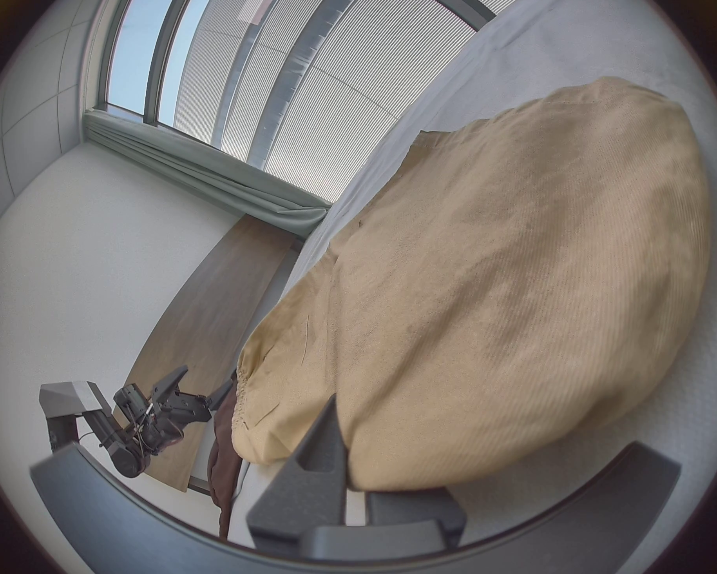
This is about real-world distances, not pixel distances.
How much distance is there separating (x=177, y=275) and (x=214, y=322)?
1.127 feet

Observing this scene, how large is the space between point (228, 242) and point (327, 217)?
612 millimetres

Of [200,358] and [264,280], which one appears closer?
[200,358]

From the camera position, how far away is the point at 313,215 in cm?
114.2

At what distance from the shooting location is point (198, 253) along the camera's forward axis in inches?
36.77

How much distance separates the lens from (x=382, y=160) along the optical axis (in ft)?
1.46

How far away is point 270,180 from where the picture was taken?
3.393 feet

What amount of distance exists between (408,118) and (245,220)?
3.723ft

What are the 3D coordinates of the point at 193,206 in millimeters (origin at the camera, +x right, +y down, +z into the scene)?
(-1072, -529, 1034)

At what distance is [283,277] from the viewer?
1141mm

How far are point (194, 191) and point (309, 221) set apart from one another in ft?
2.85

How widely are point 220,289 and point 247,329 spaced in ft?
0.84

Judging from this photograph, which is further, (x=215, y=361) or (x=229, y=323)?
(x=229, y=323)

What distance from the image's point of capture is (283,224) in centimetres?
114.4

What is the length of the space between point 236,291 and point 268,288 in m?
0.17

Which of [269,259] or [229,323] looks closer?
[229,323]

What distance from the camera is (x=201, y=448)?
1.726 feet

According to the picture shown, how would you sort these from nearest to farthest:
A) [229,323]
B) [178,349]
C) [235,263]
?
[178,349], [229,323], [235,263]

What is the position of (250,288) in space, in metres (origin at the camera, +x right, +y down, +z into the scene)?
(-0.574, 0.007, 0.994)

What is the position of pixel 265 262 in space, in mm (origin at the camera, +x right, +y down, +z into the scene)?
(-548, -144, 1123)

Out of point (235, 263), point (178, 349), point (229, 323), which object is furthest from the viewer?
point (235, 263)

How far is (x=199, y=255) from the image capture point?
931 mm

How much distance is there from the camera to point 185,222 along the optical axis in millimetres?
956
